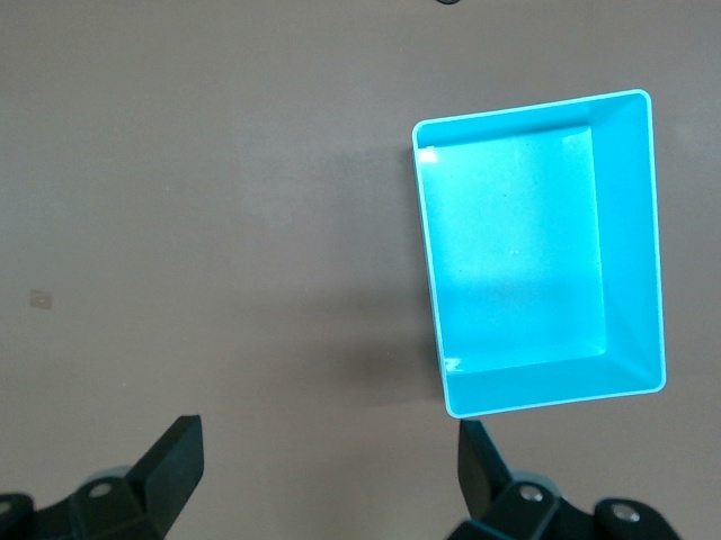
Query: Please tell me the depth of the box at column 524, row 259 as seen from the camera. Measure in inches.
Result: 21.7
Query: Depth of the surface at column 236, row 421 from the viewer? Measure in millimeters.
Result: 587
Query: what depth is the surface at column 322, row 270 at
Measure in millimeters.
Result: 558
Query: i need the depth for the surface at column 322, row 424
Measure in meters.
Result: 0.586
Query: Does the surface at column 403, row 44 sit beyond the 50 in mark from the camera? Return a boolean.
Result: False
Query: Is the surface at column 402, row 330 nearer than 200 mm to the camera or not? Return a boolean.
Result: False
